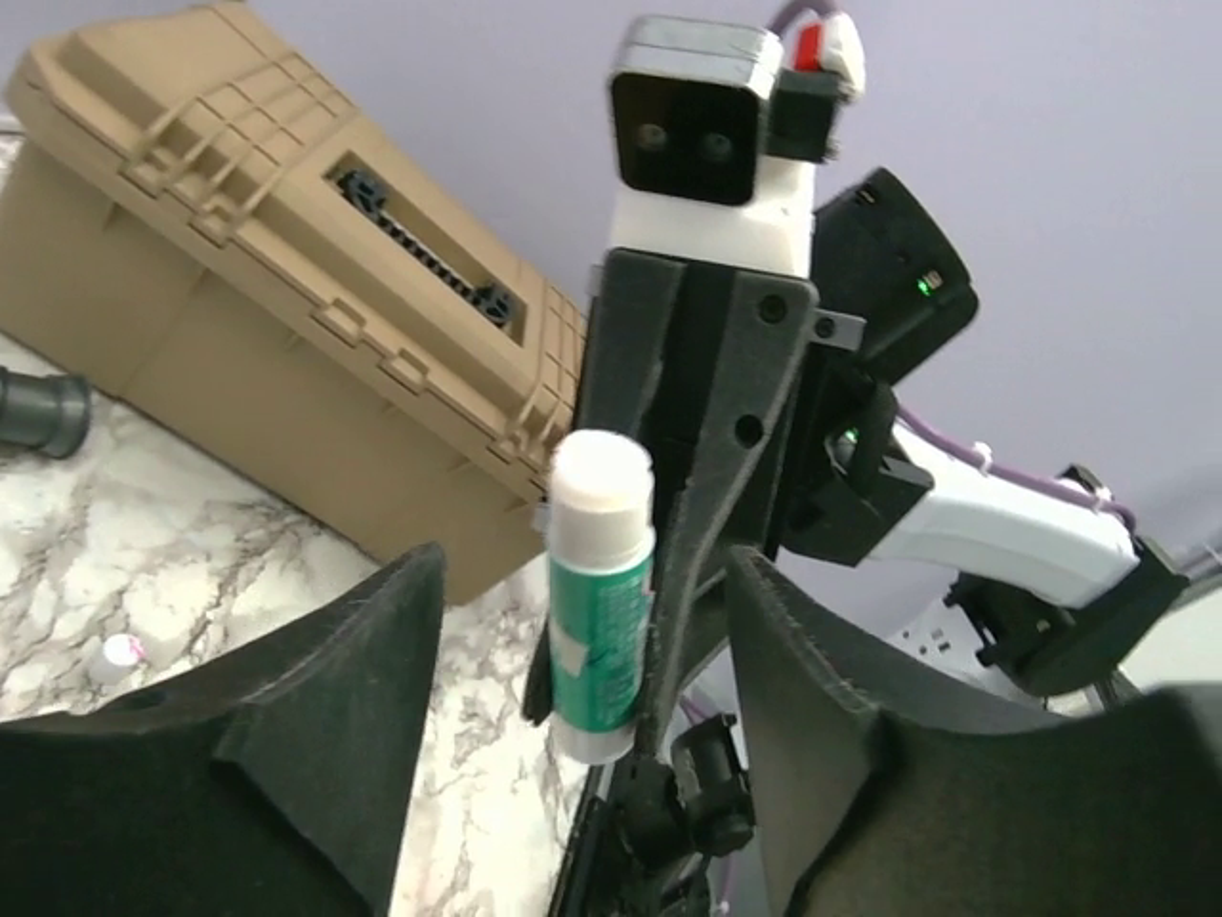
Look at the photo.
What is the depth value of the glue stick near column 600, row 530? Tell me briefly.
The distance from the camera to the glue stick near column 600, row 530 is 13.0 cm.

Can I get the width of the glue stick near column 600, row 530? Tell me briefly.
The glue stick near column 600, row 530 measures 1.9 cm across.

